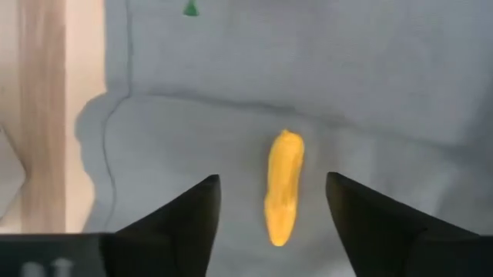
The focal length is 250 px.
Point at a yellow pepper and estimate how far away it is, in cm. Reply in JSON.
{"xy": [283, 187], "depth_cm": 12.1}
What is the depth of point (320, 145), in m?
0.12
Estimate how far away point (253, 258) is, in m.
0.14
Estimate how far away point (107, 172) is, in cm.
14.3
